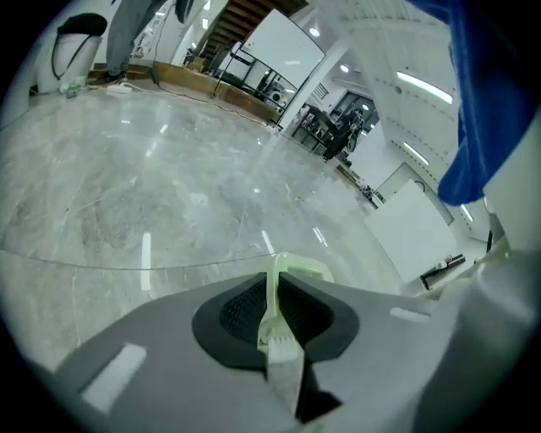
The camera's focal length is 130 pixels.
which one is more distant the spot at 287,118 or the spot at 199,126 The spot at 287,118.
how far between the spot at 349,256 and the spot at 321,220 18.7 centimetres.
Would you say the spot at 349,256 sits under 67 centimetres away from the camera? Yes.
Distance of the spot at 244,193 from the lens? 35.0 centimetres.
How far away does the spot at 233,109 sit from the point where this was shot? 136.6 centimetres.
